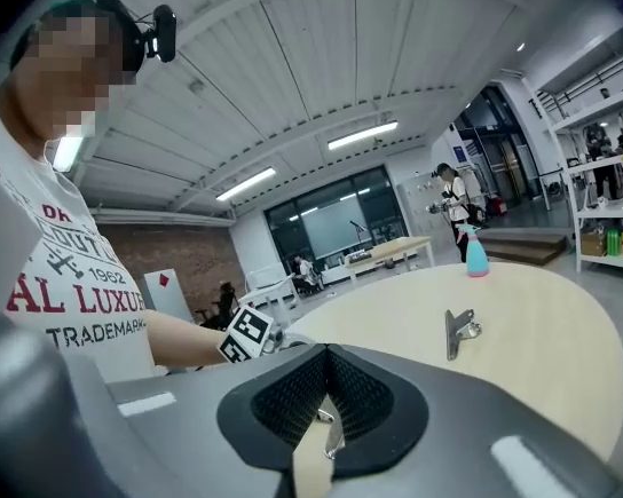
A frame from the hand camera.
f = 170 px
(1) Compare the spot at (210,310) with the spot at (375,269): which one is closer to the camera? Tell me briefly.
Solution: The closer one is the spot at (210,310).
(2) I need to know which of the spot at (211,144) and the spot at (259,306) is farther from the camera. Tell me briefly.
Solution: The spot at (259,306) is further.
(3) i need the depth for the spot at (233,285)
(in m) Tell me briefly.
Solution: About 3.91 m from the camera.
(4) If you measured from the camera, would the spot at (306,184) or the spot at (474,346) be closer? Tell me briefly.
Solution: The spot at (474,346).
